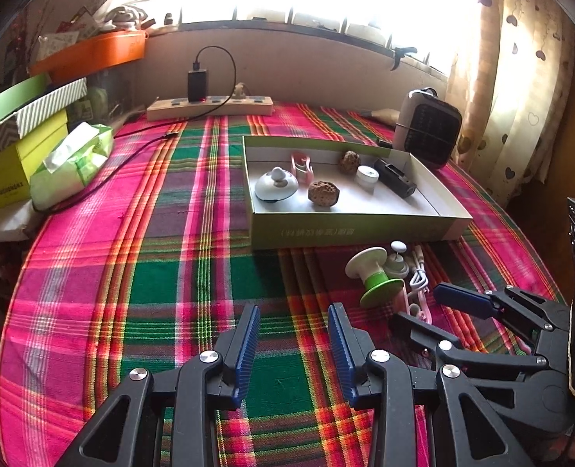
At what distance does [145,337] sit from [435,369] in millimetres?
167

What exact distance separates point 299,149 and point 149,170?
185mm

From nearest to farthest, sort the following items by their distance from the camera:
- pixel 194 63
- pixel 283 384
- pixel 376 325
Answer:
pixel 283 384 → pixel 376 325 → pixel 194 63

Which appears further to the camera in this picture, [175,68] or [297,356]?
[175,68]

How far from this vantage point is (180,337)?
12.7cm

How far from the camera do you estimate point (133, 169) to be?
0.817 feet

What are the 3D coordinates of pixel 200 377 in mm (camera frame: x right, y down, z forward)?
(-28, 46, 64)

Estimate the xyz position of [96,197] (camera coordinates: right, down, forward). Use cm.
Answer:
(-21.4, -4.5, 20.7)

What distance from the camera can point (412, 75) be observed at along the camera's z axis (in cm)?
52.7

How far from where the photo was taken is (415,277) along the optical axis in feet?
0.533

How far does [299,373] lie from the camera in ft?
0.402

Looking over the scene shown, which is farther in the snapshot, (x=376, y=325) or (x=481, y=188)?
(x=481, y=188)

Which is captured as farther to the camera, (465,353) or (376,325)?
(376,325)

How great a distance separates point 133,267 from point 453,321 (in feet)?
0.859

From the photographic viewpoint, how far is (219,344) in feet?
0.282

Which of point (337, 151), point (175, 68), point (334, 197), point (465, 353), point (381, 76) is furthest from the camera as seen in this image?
point (381, 76)

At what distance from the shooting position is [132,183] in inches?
9.07

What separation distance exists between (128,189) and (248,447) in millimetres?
261

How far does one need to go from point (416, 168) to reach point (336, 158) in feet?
0.395

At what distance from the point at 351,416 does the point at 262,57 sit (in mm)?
671

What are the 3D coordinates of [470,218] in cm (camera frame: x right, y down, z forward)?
(20.3, -2.1, 21.1)

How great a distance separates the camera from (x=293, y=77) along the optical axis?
52.8cm

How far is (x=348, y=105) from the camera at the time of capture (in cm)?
59.0
